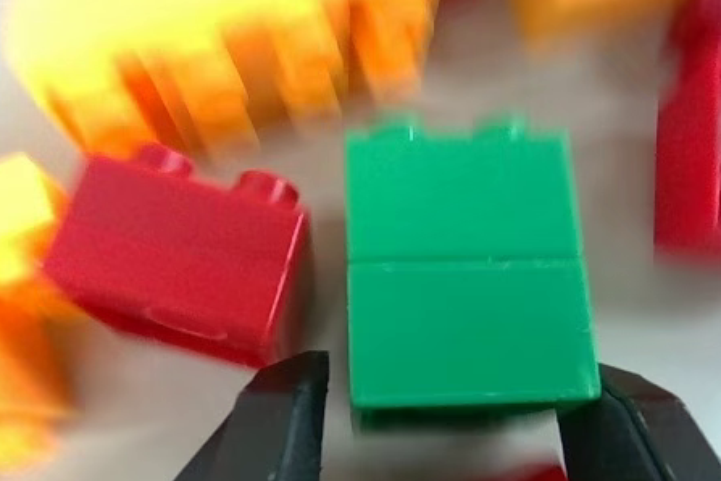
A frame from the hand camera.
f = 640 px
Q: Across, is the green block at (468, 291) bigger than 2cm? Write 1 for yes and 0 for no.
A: 1
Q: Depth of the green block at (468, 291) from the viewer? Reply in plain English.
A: The depth of the green block at (468, 291) is 8.6cm.
